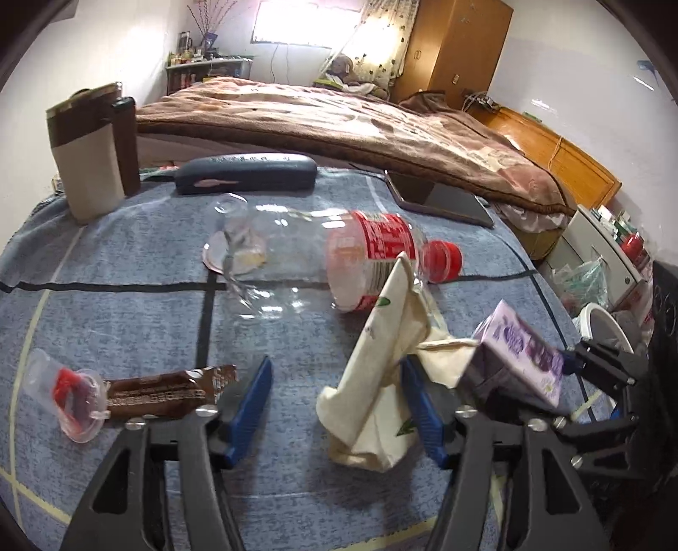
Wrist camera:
Input: Which is farther away in this picture, the point at (x=380, y=437) or the point at (x=272, y=187)?
Output: The point at (x=272, y=187), it's more distant.
Input: Estimate depth: the point at (x=529, y=341). Roughly is fine.
Output: About 13 centimetres from the camera.
Input: How far off is the point at (x=495, y=387) from whoever took this picture? Roughly is fine.
Output: About 12 centimetres from the camera.
Input: the depth at the point at (x=270, y=343)? Roughly is fine.
Output: 14 centimetres, roughly.
